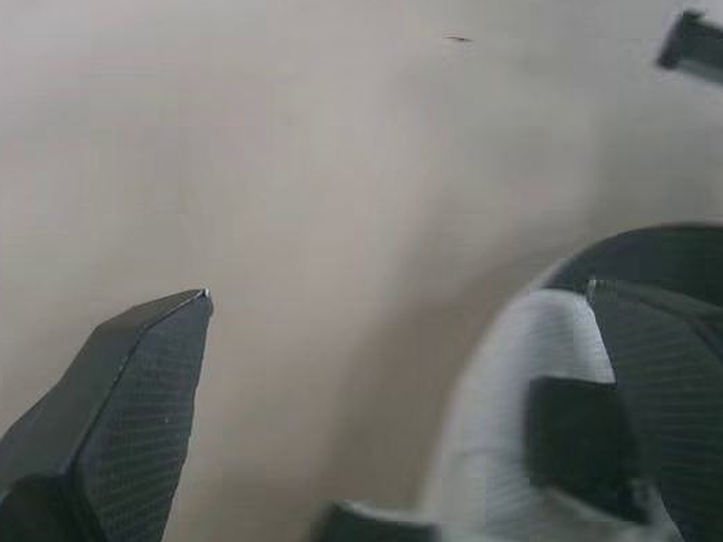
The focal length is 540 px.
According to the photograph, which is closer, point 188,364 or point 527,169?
point 188,364

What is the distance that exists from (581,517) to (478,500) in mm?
18

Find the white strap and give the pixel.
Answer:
[505, 405]

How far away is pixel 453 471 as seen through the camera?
98mm

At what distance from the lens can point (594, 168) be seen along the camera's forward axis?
192 millimetres

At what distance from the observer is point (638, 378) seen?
0.283 feet

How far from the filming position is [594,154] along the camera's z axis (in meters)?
0.20

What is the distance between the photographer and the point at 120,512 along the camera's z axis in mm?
64

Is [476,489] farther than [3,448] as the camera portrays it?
Yes

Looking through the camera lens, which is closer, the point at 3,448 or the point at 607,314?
the point at 3,448

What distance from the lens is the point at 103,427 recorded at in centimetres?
6.1

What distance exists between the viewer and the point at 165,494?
0.08 meters

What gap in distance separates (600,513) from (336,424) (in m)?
0.06

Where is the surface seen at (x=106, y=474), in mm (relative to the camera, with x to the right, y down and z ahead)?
(-29, 23, 61)

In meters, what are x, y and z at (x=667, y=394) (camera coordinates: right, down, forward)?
(0.044, 0.018, 0.078)

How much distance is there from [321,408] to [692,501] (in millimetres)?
74

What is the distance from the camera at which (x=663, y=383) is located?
8.0 centimetres
